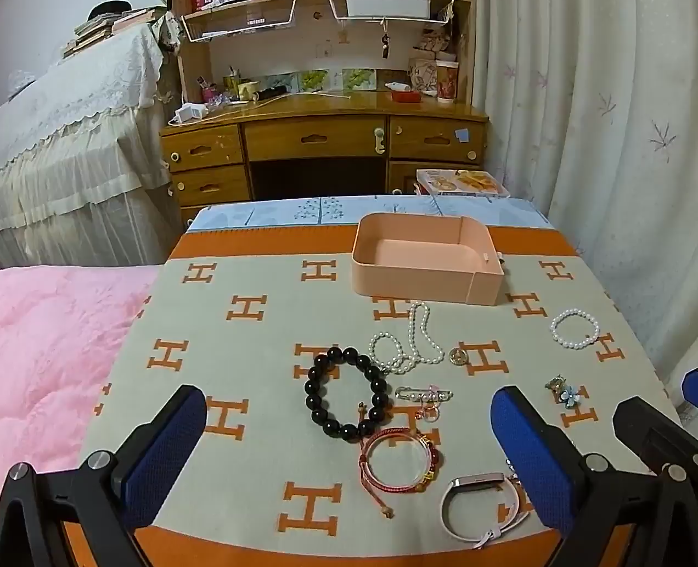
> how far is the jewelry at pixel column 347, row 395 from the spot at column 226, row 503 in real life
around 14.8 centimetres
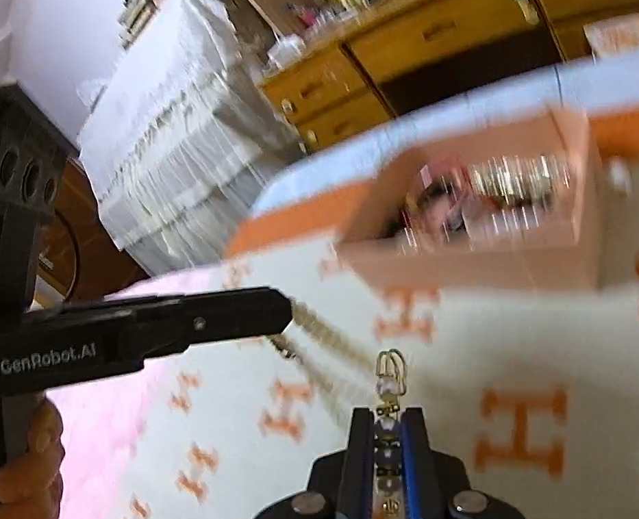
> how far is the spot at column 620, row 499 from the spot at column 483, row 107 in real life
around 39.5 centimetres
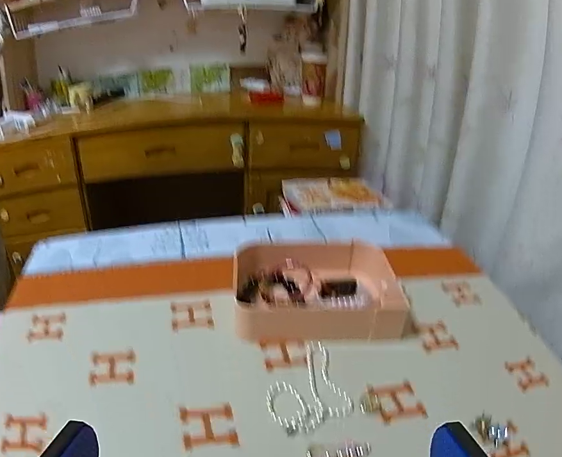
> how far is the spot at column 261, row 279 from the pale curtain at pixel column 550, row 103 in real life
around 48.5 centimetres
